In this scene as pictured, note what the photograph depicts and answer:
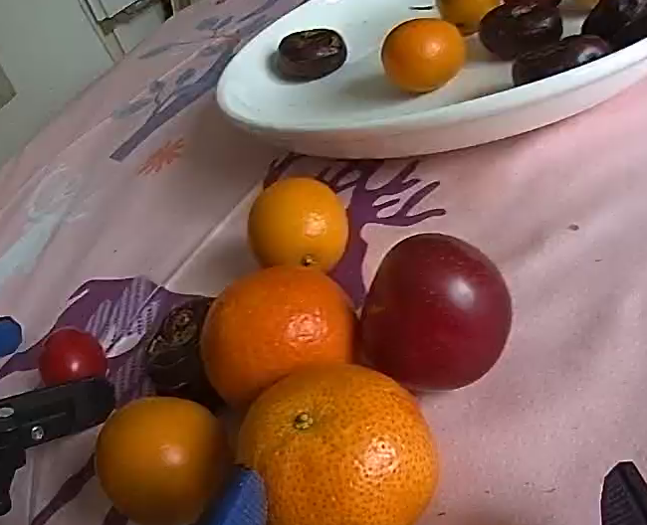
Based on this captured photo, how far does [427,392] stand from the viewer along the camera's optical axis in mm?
165

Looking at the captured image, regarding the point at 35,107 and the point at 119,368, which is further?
the point at 35,107

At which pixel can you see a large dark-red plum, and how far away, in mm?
[437, 310], 140 mm

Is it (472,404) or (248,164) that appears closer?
(472,404)

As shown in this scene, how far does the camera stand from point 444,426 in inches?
6.11

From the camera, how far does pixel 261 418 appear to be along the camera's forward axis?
0.131 m

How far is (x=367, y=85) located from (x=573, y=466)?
0.779 ft

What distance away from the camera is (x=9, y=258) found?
0.366 meters

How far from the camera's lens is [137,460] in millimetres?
150

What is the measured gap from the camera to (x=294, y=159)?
29.4 centimetres

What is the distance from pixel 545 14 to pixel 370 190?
12.6 centimetres

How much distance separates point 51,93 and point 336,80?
127.0 centimetres

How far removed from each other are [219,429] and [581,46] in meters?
0.185

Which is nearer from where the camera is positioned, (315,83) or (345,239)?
(345,239)

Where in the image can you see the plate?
(331, 116)

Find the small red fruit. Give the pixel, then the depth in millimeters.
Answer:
(71,356), 215 millimeters

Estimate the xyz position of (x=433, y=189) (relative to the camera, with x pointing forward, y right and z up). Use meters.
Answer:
(0.233, 0.042, 0.028)

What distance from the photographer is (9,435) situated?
174mm

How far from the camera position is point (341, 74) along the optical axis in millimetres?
342

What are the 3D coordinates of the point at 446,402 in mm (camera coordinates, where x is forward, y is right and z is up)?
(160, 33, -38)
